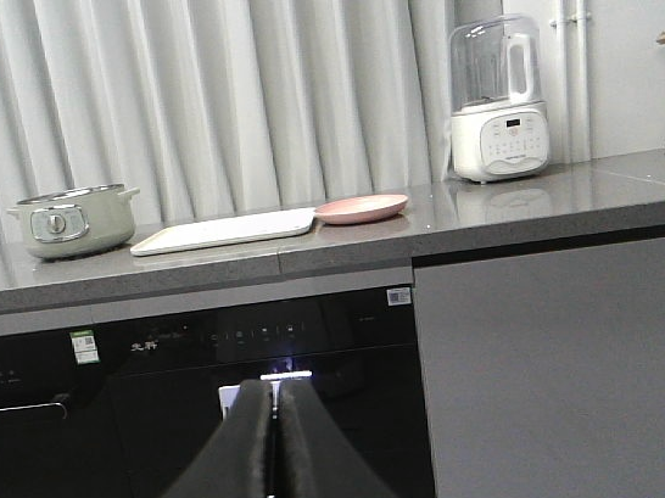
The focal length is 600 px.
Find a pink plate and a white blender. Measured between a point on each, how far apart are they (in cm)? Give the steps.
Pink plate: pixel (369, 207), depth ≈ 126.9 cm
White blender: pixel (499, 110), depth ≈ 135.3 cm
Offset in the image plane ≈ 37.7 cm
Depth offset = 135.3 - 126.9 = 8.4 cm
Total distance = √(offset in the image plane² + depth offset²) = √(37.7² + 8.4²) = 38.6 cm
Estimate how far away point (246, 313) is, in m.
1.061
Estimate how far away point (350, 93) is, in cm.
154.5
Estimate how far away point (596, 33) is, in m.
1.459
